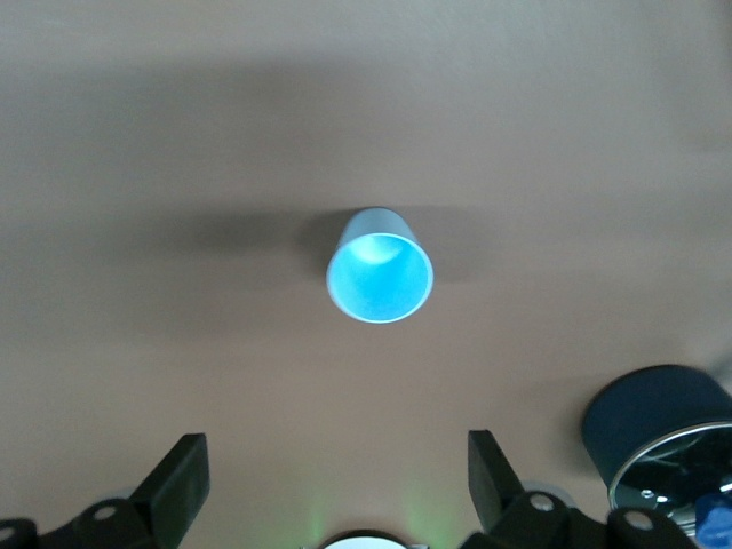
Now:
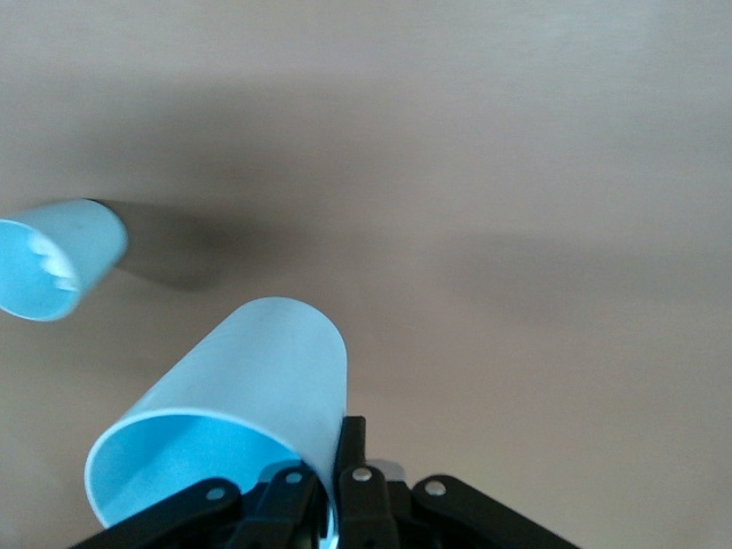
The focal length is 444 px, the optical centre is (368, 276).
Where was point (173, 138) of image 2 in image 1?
out of view
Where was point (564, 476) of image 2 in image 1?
[324, 445]
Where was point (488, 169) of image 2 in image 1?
[141, 197]
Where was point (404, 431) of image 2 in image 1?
[172, 421]
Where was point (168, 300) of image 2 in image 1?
out of view
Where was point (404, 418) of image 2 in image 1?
[167, 410]
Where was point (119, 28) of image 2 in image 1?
out of view
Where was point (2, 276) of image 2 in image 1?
out of view
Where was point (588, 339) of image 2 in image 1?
[289, 328]
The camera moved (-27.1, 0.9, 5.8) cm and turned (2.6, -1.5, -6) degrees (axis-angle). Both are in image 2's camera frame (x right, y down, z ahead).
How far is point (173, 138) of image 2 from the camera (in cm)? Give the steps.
In image 1: out of view, so can't triangulate
Depth by eye: about 33.8 cm
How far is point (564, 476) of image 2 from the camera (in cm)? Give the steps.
In image 1: (324, 445)
Lens distortion: small
Without the rotation = (324, 445) rotated by (-2.6, 1.5, 6) degrees = (316, 463)
Parallax in x = 316 - 564 = -248 px
Pixels from centre = 316 - 368 = -52 px
Depth = (focal length * move right - pixels from centre * move ahead) / parallax = (444 * (-27.1) - (-52) * 5.8) / (-248) = (-12032.4 - (-301.6)) / (-248) = -11730.8 / (-248) = 47.3 cm
